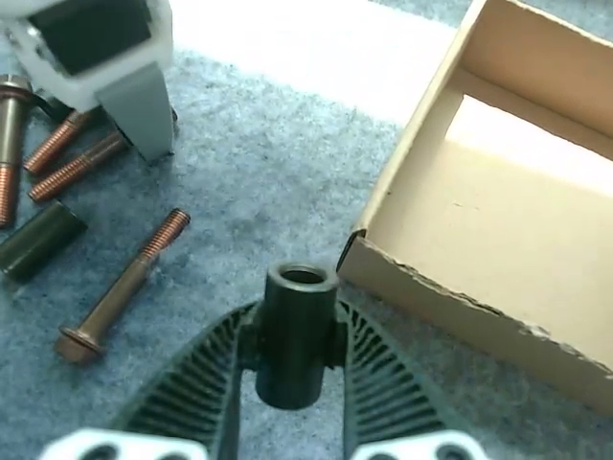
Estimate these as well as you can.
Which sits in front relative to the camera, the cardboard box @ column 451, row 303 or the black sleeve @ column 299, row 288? the black sleeve
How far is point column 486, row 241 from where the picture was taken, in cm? 21 centimeters
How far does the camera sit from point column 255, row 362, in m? 0.11 meters
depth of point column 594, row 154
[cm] 24 centimeters
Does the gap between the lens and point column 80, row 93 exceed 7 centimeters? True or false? true
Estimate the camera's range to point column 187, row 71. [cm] 23 centimeters
